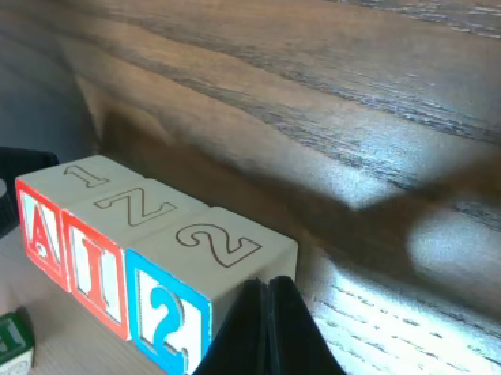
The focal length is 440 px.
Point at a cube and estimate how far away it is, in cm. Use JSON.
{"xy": [57, 186], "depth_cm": 13.2}
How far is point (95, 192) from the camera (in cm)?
13.0
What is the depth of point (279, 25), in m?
0.10
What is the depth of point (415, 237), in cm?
8.8
